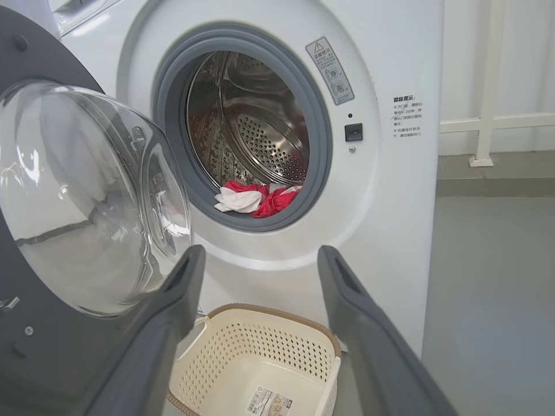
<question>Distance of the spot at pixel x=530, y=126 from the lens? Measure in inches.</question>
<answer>Around 34.2 inches</answer>
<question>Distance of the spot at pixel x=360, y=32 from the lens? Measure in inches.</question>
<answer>Around 11.5 inches</answer>
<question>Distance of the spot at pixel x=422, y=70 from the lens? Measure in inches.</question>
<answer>Around 11.4 inches</answer>
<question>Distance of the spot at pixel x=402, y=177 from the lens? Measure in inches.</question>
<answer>Around 13.7 inches</answer>
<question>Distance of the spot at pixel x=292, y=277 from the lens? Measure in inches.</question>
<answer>Around 19.8 inches</answer>
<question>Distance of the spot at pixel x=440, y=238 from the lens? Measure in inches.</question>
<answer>Around 31.4 inches</answer>
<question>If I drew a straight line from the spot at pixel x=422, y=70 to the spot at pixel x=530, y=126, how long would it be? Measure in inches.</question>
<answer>Around 33.0 inches</answer>
